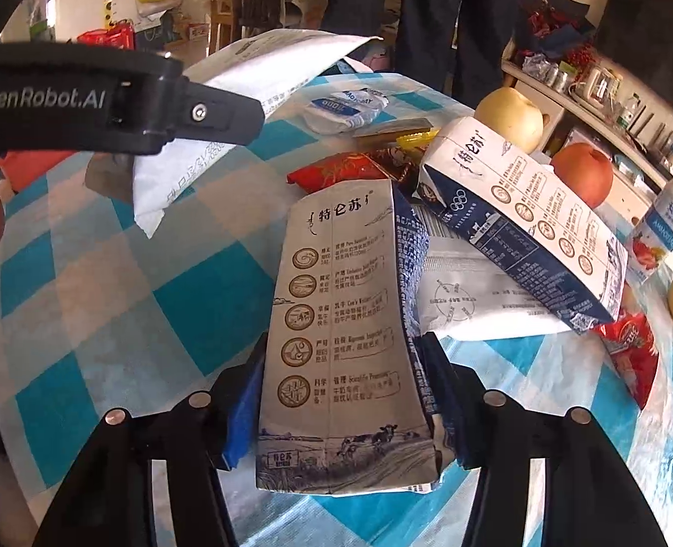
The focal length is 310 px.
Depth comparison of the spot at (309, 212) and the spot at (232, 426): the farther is the spot at (309, 212).
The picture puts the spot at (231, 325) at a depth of 12.8 centimetres.
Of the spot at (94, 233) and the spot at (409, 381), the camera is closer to the spot at (409, 381).
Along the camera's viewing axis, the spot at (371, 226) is 12.4 centimetres out.
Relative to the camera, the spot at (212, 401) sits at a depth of 7.7 centimetres.
